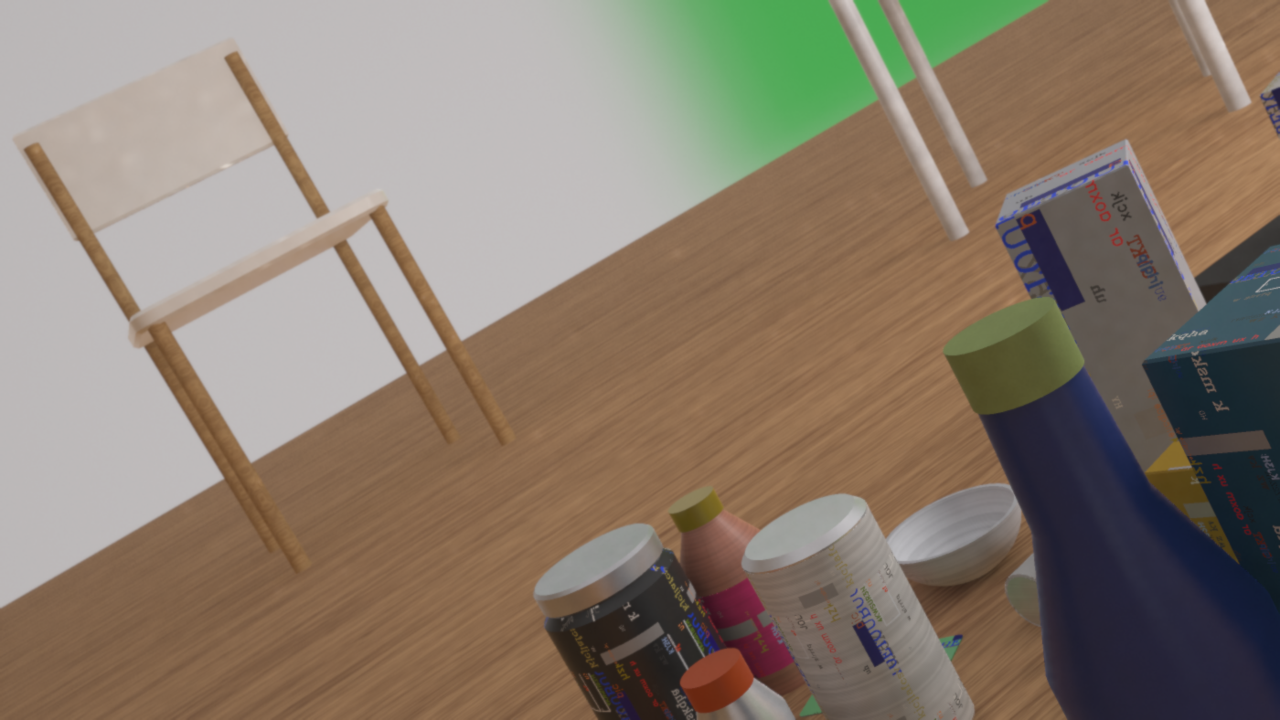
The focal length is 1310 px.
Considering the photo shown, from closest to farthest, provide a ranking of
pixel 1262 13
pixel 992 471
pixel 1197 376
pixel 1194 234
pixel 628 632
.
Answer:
pixel 1197 376, pixel 628 632, pixel 992 471, pixel 1194 234, pixel 1262 13

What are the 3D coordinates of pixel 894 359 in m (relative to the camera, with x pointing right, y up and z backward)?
(0.262, 0.000, -1.352)

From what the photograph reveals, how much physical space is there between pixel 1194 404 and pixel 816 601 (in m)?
0.282

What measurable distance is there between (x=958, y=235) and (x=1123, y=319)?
3.864 ft

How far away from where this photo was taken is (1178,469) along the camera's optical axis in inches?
21.99

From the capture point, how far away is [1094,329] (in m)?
0.643

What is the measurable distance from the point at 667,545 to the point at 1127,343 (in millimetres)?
580

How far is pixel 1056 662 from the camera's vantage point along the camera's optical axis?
0.338 metres

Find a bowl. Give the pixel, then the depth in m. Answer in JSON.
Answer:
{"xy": [955, 530], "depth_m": 0.819}

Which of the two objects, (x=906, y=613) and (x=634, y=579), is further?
(x=634, y=579)

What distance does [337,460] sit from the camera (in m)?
3.294

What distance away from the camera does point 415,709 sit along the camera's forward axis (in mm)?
1084

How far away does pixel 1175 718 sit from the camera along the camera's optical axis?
317mm

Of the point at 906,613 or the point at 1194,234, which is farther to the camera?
the point at 1194,234

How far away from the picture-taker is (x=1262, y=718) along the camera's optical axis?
31.6 centimetres

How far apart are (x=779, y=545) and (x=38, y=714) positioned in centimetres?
179.4

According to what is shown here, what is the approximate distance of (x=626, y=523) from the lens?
4.240 feet

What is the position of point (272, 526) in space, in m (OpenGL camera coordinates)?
(-0.559, -0.254, -2.000)
